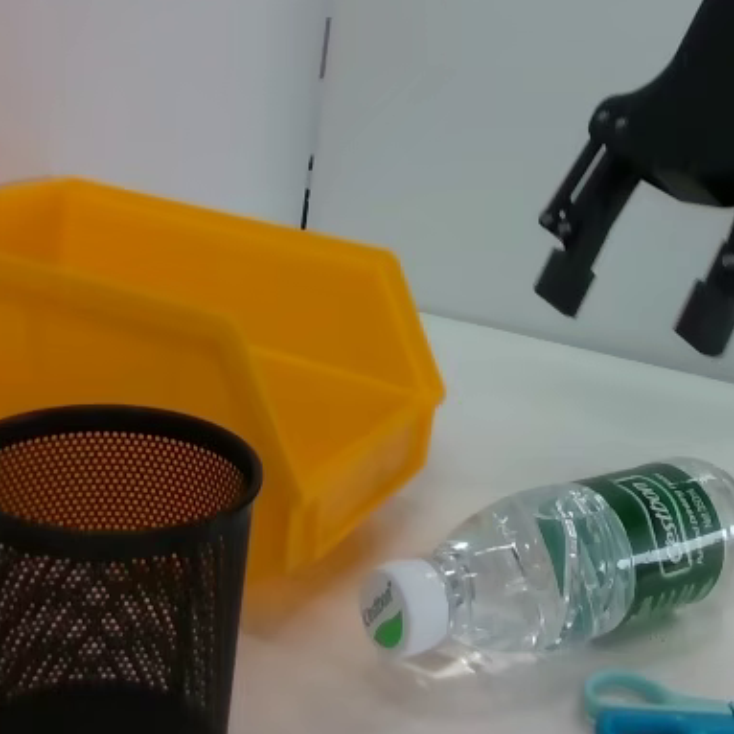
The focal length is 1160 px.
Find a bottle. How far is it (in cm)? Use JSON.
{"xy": [577, 558], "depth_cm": 43.1}
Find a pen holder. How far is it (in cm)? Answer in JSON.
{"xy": [100, 572], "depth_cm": 29.2}
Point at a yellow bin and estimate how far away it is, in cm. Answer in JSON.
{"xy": [138, 342], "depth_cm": 42.7}
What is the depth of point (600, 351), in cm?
86.1
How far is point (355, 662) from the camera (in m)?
0.428
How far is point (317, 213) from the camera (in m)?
0.903
